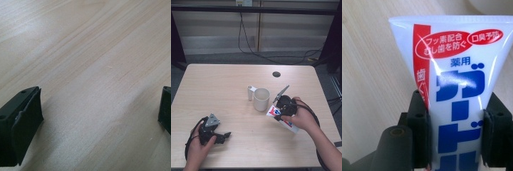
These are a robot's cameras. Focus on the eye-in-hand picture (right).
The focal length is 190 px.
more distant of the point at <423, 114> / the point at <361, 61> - the point at <361, 61>
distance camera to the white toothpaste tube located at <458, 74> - 74 mm
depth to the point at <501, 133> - 73 mm
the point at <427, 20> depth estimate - 73 mm
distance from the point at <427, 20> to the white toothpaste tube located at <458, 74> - 24 mm
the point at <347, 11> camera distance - 175 mm
